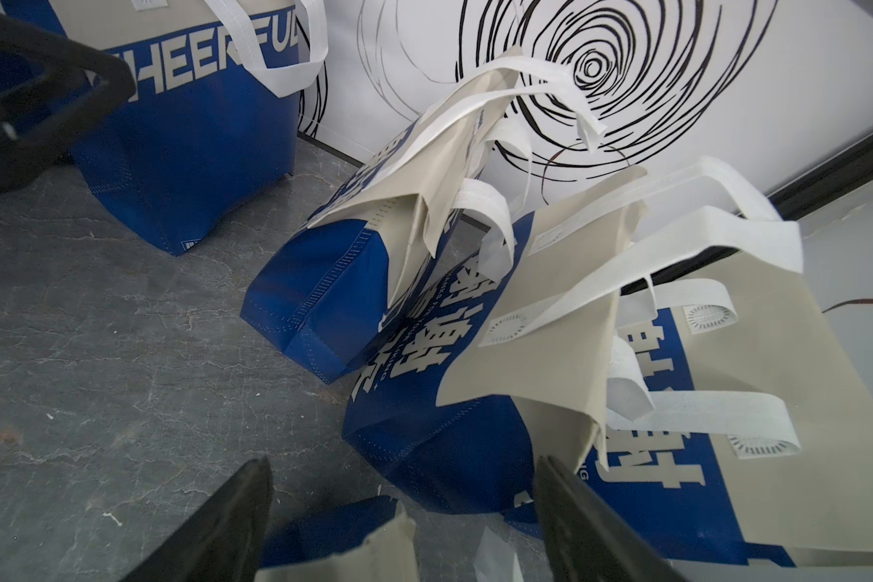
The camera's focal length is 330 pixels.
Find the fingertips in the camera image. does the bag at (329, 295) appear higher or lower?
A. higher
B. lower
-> A
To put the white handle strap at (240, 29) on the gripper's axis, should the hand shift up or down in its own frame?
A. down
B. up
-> B
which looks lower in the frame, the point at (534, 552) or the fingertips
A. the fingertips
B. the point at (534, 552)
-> B
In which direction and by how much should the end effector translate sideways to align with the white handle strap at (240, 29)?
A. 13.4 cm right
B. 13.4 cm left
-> B
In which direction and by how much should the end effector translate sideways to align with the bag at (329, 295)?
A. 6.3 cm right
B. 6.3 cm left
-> B
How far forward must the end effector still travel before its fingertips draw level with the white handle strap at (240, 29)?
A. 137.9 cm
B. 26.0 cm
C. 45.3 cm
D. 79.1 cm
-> B
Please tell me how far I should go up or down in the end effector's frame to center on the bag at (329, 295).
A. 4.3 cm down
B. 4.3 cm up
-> A
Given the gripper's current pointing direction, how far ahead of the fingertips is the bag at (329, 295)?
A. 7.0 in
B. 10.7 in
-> A
